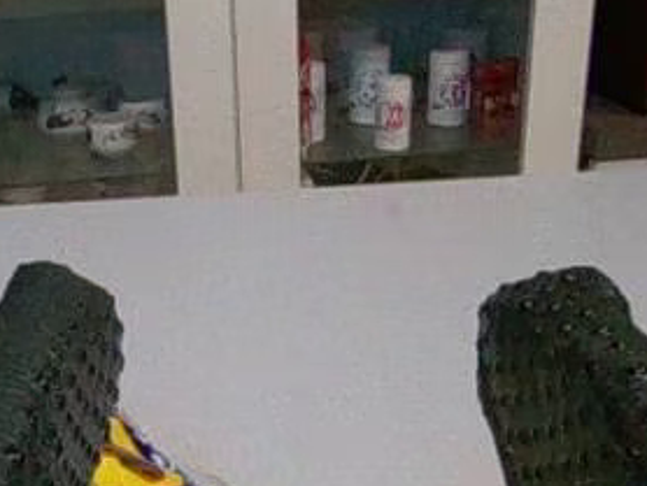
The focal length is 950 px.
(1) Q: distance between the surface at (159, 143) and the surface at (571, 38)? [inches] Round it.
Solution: 17 inches
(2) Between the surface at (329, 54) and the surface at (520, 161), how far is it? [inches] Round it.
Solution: 9 inches
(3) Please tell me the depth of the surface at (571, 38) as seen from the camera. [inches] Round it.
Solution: 38 inches
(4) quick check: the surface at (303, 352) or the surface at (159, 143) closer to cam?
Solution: The surface at (303, 352)
